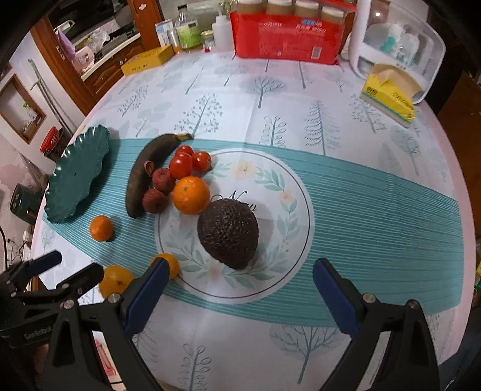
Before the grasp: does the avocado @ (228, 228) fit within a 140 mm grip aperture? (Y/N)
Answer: Y
